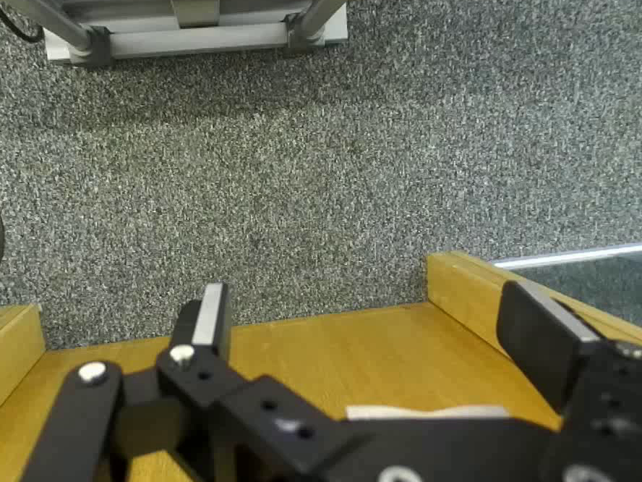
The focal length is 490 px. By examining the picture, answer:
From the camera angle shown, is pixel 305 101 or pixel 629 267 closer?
pixel 305 101

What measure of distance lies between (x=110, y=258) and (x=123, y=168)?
20.5cm

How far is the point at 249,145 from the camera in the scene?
3.584 ft

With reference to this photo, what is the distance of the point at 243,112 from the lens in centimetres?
107.7

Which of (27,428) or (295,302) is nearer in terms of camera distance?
(27,428)

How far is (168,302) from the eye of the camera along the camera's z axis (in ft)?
3.67

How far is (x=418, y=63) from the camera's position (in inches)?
44.83

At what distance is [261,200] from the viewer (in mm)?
1122

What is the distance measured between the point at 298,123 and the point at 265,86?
10.7cm

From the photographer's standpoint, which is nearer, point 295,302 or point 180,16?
point 180,16

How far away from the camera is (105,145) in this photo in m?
1.03

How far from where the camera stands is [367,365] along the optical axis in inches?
36.72

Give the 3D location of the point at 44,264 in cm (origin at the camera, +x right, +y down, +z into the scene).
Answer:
(-61.8, 5.3, 104.5)

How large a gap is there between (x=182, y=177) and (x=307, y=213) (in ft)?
0.97

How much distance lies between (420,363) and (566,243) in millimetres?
610

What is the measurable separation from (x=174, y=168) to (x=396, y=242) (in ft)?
1.80

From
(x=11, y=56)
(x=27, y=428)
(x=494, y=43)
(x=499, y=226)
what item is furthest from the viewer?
(x=499, y=226)

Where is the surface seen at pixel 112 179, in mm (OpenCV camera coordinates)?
(-458, -136, 1043)

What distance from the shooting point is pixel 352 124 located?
1134 millimetres

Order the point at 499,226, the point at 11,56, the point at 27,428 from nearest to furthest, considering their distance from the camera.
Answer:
the point at 27,428 < the point at 11,56 < the point at 499,226

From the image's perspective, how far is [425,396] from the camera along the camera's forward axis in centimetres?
81.4

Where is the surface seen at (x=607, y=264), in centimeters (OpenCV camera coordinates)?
(69.8, 5.7, 130.7)

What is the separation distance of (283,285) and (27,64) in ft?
2.40
